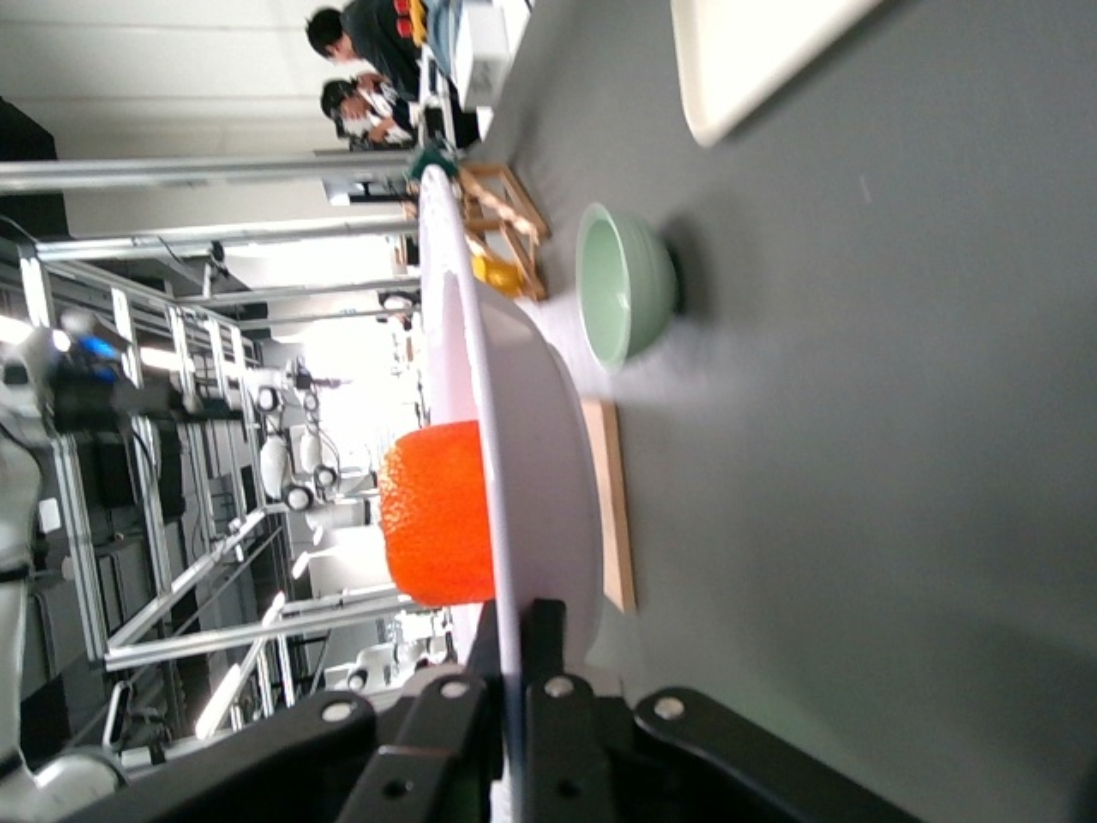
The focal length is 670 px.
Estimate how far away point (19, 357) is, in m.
0.704
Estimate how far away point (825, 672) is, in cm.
39.9
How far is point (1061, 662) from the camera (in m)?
0.249
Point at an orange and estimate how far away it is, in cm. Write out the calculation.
Pixel: (437, 515)
Opposite edges: (424, 429), (443, 606)
Size in pixels = √((443 - 424)² + (606 - 429)²) = 178 px
Real size ≈ 5.4 cm
Depth = focal length · real size / size in pixels = 670 · 5.4 / 178 = 20.3 cm
